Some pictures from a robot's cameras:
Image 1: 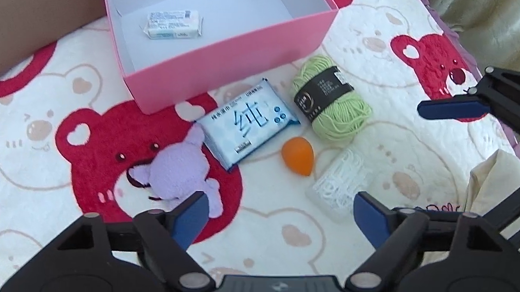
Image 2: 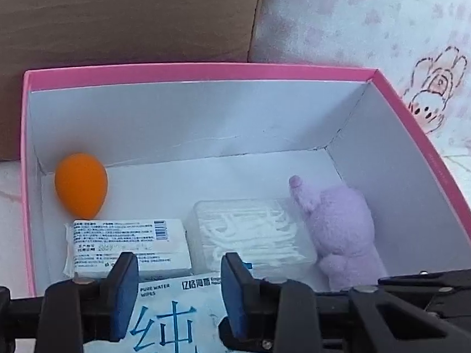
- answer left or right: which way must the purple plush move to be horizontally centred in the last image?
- Left
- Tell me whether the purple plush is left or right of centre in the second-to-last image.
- Left
